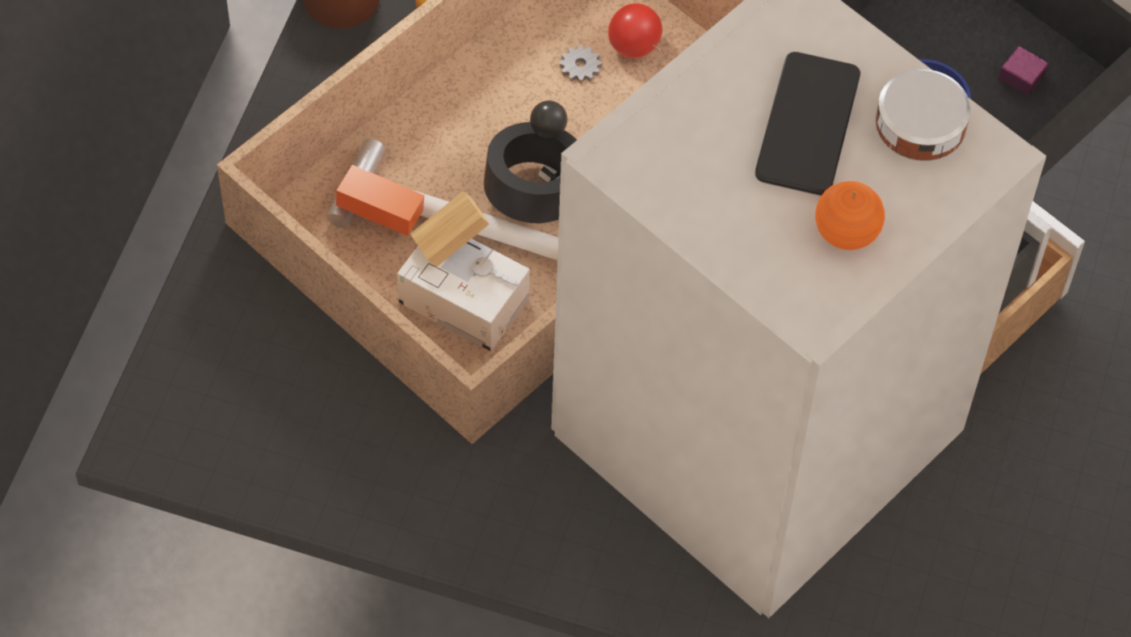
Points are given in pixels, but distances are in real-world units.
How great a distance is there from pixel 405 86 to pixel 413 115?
1.41 inches

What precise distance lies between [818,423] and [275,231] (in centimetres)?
75.4

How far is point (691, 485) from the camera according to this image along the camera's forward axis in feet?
9.381

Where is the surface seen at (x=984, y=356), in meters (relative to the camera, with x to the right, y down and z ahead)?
(0.438, 0.039, 2.919)

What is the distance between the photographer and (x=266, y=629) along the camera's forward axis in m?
3.597

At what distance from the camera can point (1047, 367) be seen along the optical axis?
310.7 centimetres

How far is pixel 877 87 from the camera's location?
2639 mm

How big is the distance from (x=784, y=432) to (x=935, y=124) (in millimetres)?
318

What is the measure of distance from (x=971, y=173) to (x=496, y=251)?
73.4 cm

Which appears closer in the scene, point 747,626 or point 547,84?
point 747,626

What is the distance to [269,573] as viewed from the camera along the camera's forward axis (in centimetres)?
363.7

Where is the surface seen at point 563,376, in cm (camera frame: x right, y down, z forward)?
(-0.2, 6.0, 292.3)

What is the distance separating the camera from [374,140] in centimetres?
320.7

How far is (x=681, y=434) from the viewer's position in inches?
110.03

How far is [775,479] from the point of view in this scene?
2.699 m

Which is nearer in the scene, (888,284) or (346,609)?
(888,284)

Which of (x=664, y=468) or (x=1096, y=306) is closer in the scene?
(x=664, y=468)
